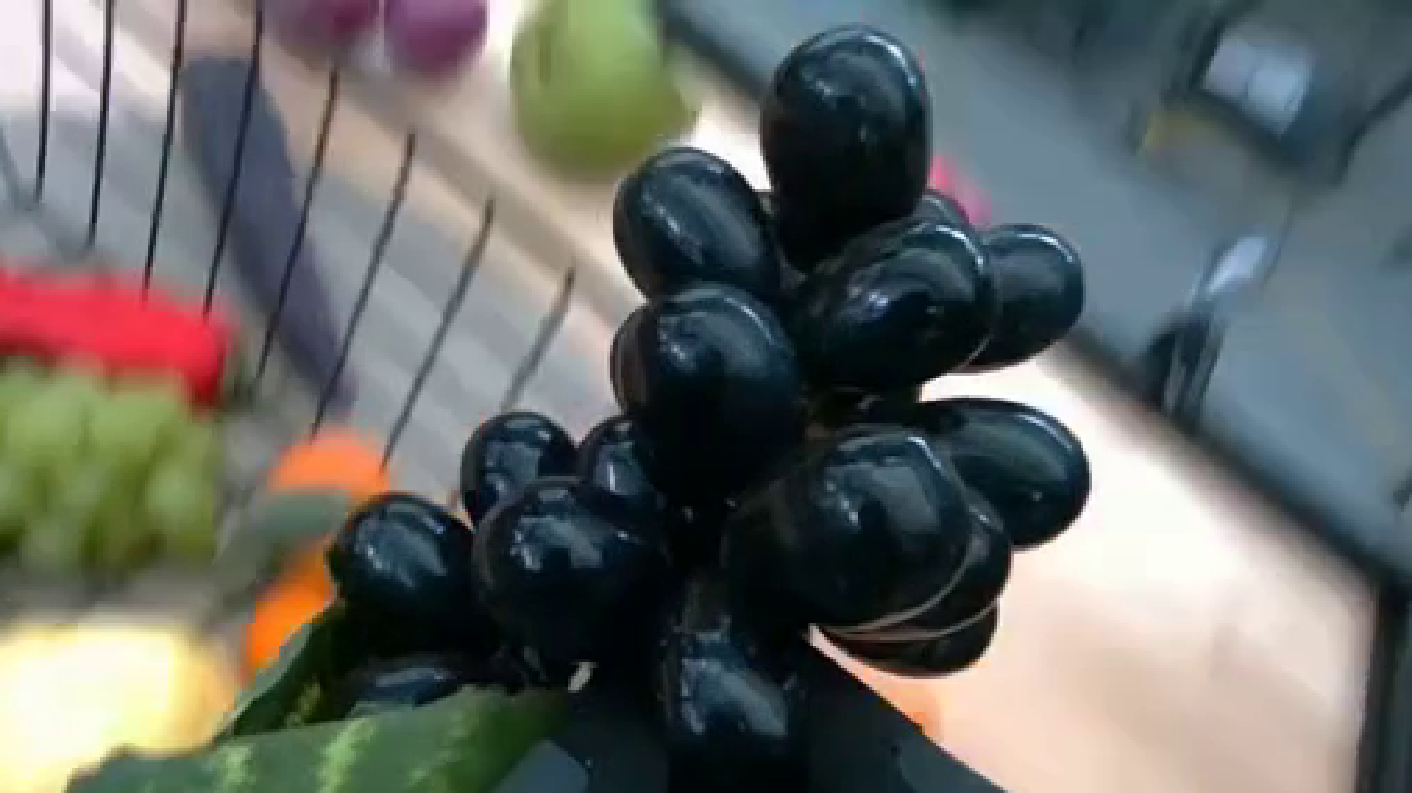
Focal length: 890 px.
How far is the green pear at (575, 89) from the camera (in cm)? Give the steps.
Actual span ~ 7.4 cm
Endpoints: (515, 117), (665, 49)
Span in pixels = sqrt((665 - 515)**2 + (117 - 49)**2) = 165 px
Depth = focal length * actual span / span in pixels = 890 * 7.4 / 165 = 39.9 cm
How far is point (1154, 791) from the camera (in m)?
0.380
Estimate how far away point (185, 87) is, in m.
0.342
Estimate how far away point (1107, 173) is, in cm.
257.3
